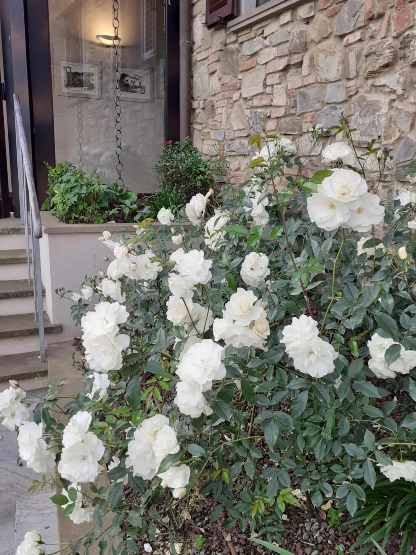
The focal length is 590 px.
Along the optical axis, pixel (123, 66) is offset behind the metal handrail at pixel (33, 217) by 1.15m.
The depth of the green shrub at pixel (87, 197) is 3.13m.
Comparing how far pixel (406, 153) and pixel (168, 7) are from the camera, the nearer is pixel (406, 153).
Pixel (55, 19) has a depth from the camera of 3.48m.
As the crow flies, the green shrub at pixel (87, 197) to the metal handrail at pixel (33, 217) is 0.56m.
